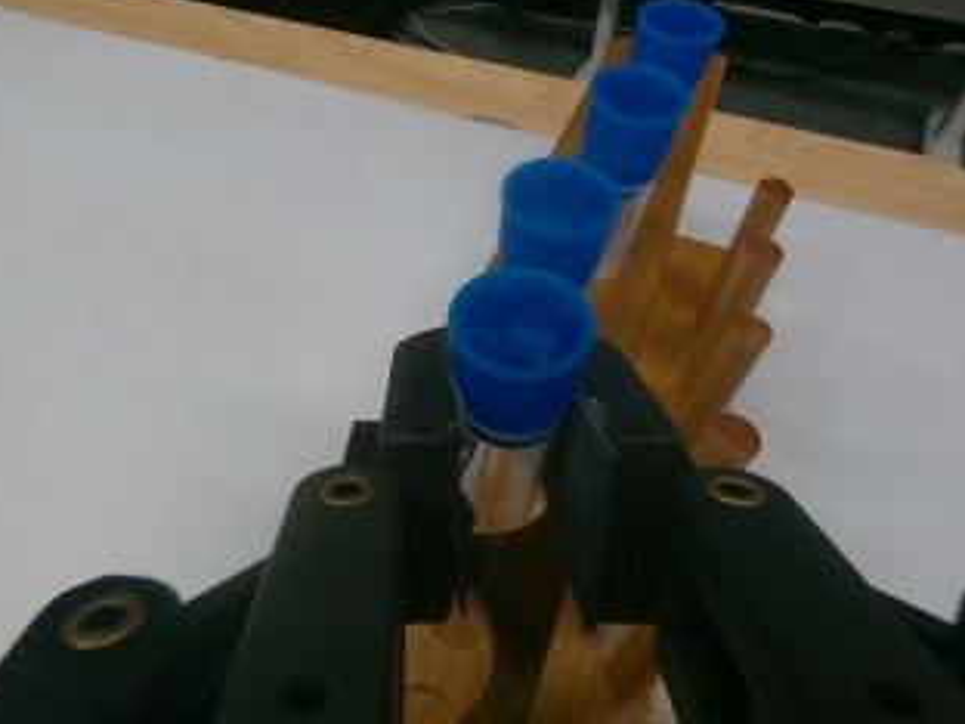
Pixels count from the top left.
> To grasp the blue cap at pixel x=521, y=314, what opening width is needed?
0.015 metres
